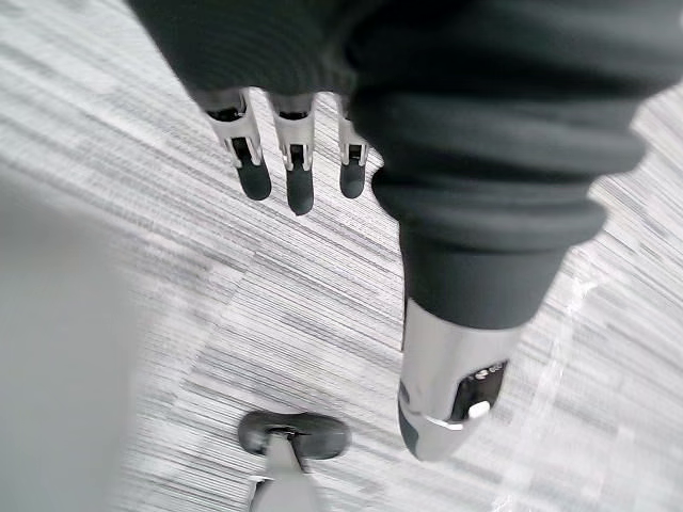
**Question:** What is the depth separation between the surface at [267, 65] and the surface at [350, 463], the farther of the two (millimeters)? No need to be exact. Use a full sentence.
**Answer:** The camera's distance to the surface at [350, 463] is greater than its distance to the surface at [267, 65] by 489 mm.

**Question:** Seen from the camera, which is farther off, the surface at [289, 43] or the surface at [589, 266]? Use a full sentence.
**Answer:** As for the surface at [289, 43] and the surface at [589, 266], the farther away is the surface at [589, 266].

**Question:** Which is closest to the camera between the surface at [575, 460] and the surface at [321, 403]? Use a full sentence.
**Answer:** Between the surface at [575, 460] and the surface at [321, 403], the one that comes first in depth is the surface at [321, 403].

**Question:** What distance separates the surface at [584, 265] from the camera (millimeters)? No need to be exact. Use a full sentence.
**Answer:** In camera coordinates, the surface at [584, 265] has a depth of 755 mm.

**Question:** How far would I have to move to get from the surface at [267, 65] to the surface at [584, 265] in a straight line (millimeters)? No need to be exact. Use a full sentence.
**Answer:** The real-world distance between the surface at [267, 65] and the surface at [584, 265] is approximately 888 mm.

